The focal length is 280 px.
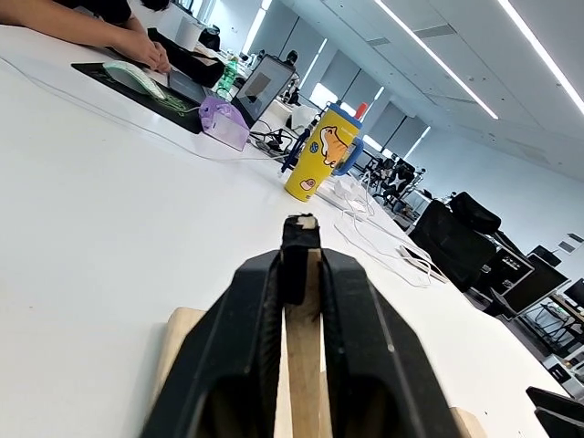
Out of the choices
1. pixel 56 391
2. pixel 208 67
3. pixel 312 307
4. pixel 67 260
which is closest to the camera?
pixel 312 307

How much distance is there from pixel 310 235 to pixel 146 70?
98.2 centimetres

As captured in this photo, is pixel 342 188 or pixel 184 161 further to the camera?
pixel 342 188

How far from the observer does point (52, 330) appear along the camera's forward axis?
0.154m

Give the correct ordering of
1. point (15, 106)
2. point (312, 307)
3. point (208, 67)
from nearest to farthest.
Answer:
point (312, 307), point (15, 106), point (208, 67)

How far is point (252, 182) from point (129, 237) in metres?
0.327

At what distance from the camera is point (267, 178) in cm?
64.0

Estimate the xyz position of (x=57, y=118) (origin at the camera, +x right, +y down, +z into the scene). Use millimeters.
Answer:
(-291, -145, 332)

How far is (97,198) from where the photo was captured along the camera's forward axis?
0.858ft

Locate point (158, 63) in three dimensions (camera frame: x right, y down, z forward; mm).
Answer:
(-422, -530, 839)

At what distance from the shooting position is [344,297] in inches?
2.62

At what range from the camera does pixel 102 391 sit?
0.473ft

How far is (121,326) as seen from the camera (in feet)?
0.584

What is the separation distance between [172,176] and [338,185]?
1.625 ft

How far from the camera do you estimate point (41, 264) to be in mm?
180

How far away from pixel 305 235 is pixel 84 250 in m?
0.204

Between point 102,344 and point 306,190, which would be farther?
point 306,190

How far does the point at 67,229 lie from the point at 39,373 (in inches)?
4.69

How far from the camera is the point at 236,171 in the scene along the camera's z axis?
553mm

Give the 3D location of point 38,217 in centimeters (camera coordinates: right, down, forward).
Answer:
(-19.5, -1.6, 20.7)

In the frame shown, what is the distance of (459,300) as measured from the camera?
28.14 inches

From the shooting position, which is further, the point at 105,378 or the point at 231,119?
the point at 231,119

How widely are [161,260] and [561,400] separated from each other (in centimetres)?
32.7
